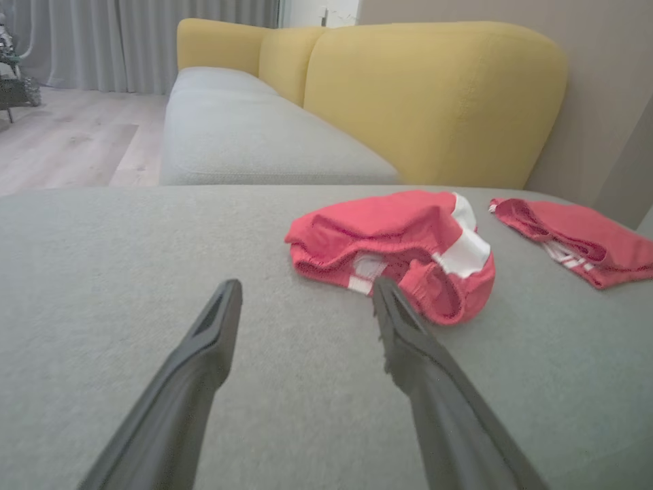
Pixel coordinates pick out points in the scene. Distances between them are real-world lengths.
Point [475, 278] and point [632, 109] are 2.4ft apart.
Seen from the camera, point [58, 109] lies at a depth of 7.5ft.
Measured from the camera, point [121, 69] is 10.4ft away.
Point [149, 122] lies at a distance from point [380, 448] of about 8.8ft.
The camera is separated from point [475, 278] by 1.0ft.
